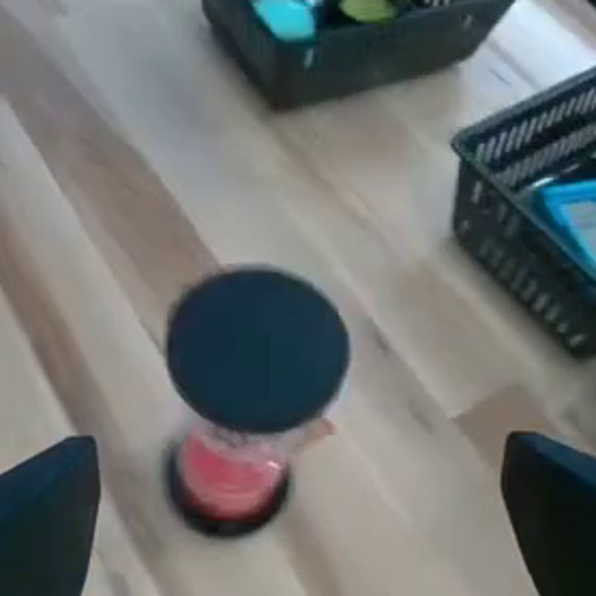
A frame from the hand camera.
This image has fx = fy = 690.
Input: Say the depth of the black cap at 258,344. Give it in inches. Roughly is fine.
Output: Roughly 7 inches.
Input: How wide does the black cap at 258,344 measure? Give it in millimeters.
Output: 45 millimeters
